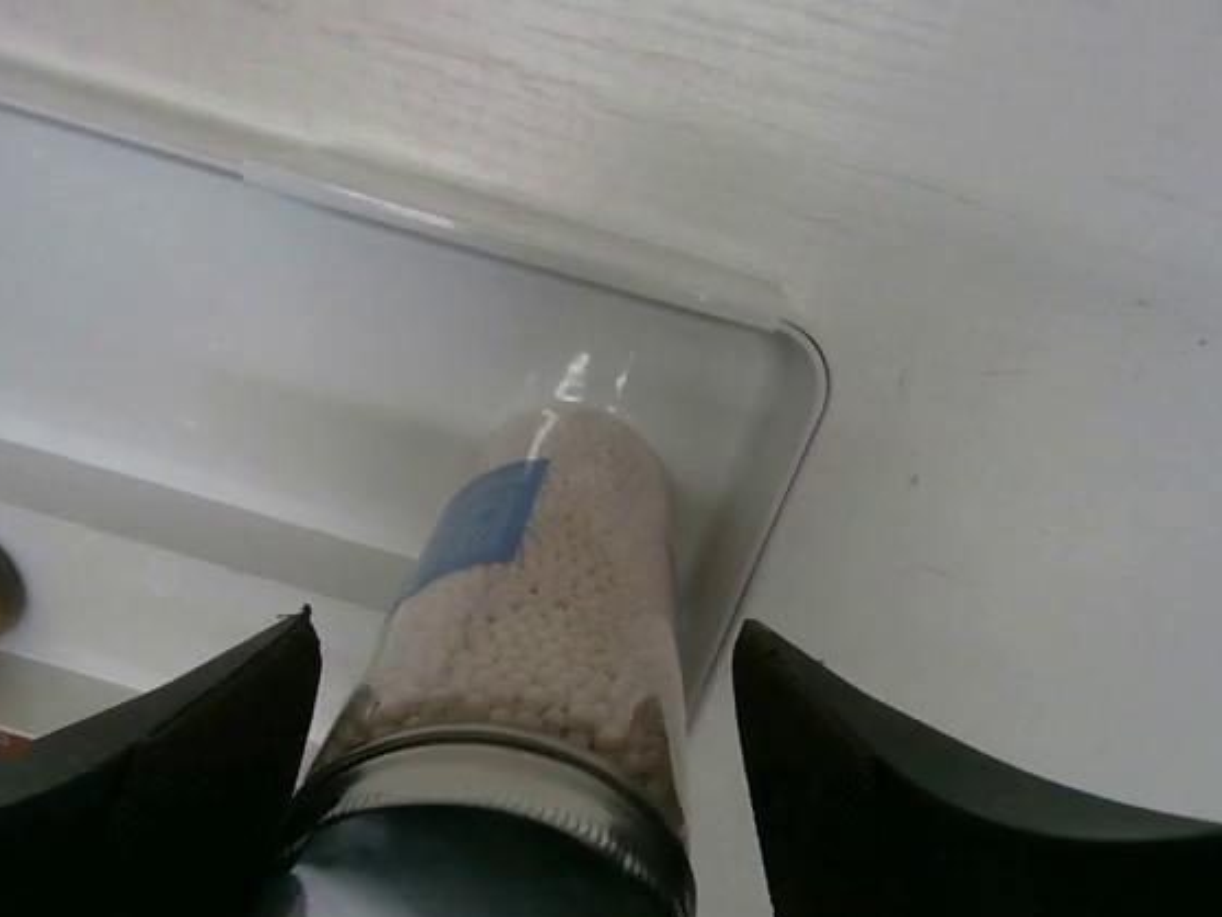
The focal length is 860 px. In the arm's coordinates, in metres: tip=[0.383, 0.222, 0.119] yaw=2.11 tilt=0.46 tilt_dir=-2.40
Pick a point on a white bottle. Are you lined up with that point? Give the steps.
White bottle: at (538, 593)
Going straight down, the gripper lands at: (523, 635)
Error right in the picture: about 0.003 m
Error up in the picture: about 0.009 m
Picture right, in the arm's axes = (cos(yaw), sin(yaw)) = (cos(2.11), sin(2.11)) = (-0.513, 0.858)
Picture up, in the arm's axes = (-sin(yaw), cos(yaw)) = (-0.858, -0.513)
Move = error right * picture right + error up * picture up = 0.003 * (-0.513, 0.858) + 0.009 * (-0.858, -0.513) = (-0.009, -0.002) m
Target = tip + move = (0.383, 0.222) + (-0.009, -0.002) = (0.374, 0.220) m
Length of the move = sqrt((-0.009)^2 + (-0.002)^2) = 0.009 m
Lined up (within 0.02 m)? 0.009 < 0.02, so yes
